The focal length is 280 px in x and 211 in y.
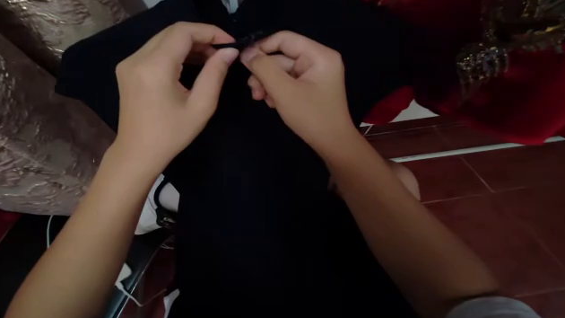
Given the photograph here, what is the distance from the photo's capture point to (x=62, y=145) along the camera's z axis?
395 millimetres

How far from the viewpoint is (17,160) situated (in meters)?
0.341

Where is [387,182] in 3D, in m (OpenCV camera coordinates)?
(0.081, 0.024, 0.247)

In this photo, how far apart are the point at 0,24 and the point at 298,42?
0.410 meters

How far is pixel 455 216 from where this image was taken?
1378mm

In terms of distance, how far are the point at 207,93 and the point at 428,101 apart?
1.042 ft

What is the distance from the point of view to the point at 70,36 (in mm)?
341

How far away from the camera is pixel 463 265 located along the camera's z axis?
0.283 m

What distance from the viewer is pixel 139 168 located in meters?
0.198

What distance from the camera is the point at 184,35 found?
0.167 metres

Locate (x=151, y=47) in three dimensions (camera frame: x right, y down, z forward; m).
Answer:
(-0.082, -0.093, 0.163)

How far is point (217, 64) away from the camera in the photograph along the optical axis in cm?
19.6

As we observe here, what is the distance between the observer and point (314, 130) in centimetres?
22.8

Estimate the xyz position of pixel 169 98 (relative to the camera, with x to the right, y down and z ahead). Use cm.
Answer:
(-7.5, -5.3, 17.5)

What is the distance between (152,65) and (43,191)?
434 mm
